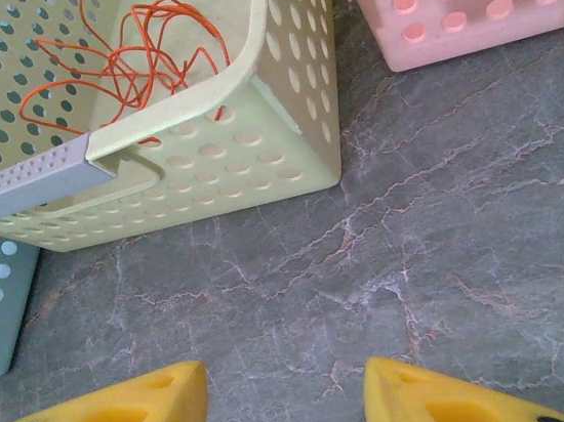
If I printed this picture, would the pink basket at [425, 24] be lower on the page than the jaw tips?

Nope

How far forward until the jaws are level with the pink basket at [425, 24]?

Roughly 97 mm

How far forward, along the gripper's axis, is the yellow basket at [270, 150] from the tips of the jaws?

Roughly 72 mm

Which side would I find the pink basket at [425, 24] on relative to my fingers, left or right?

Right

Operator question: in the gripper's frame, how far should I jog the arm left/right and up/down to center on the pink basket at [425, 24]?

53 mm to the right and 75 mm up

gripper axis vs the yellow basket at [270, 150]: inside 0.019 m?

Nope

